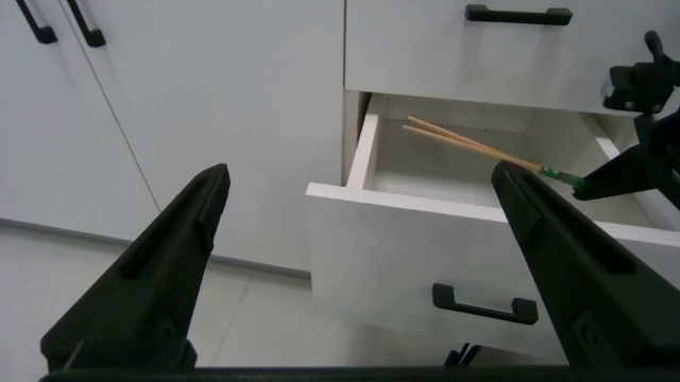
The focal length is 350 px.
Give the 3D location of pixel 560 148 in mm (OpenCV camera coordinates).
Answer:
(343, -76, 534)

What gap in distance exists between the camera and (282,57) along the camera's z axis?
0.449m

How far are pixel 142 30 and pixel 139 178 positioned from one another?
0.291 metres

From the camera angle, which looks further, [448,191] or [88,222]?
[88,222]

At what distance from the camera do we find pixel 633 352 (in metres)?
0.068

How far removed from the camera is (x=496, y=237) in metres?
0.302

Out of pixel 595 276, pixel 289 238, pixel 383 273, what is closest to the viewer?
pixel 595 276

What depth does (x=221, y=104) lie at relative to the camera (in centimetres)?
51.1

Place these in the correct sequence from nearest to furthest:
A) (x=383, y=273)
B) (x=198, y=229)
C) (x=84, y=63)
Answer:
(x=198, y=229) < (x=383, y=273) < (x=84, y=63)

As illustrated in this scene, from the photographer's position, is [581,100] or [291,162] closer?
[581,100]

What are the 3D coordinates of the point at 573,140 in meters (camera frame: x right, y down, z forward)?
(0.339, -0.082, 0.499)

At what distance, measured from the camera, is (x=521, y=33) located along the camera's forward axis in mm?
381

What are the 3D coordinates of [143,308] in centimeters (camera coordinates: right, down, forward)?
(-4.0, 2.3, 7.0)

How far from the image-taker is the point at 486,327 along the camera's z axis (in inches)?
15.41

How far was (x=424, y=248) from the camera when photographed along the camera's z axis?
319 mm

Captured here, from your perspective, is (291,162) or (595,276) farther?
(291,162)

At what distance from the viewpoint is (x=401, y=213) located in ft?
0.964

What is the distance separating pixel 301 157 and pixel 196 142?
0.584ft

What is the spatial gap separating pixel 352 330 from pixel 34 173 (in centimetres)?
73.5

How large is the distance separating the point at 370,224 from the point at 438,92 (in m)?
0.227

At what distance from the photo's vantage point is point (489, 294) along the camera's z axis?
353 millimetres

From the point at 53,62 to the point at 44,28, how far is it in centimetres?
5.6

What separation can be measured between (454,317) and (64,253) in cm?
98.2
